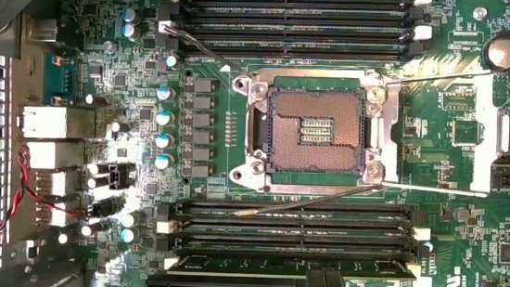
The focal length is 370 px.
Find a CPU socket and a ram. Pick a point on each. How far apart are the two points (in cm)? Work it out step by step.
CPU socket: pixel (315, 128), depth: about 22.6 cm
Ram: pixel (297, 267), depth: about 20.8 cm
Gap in the image plane: about 8.0 cm
Depth gap = 22.6 - 20.8 = 1.8 cm
Distance = sqrt(gap in the image plane^2 + depth gap^2) = sqrt(8.0^2 + 1.8^2) = 8.2 cm
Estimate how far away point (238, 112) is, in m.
0.23
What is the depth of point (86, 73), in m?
0.23
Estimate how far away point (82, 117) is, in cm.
21.6
